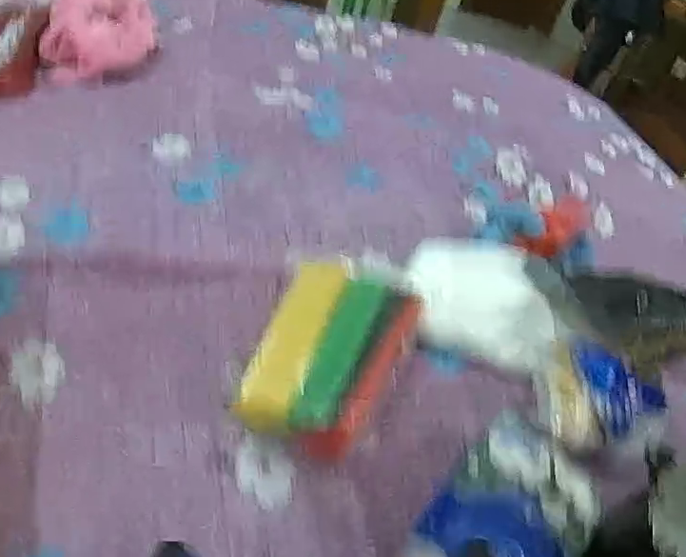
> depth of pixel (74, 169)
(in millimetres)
About 253 mm from the camera.
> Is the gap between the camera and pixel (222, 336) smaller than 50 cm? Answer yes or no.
Yes.
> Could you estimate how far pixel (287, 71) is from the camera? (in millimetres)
Its depth is about 394 mm.
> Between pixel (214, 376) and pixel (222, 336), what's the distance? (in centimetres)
~1.8 cm
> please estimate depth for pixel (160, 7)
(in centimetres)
The depth is 44.3 cm.
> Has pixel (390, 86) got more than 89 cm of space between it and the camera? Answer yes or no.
No.
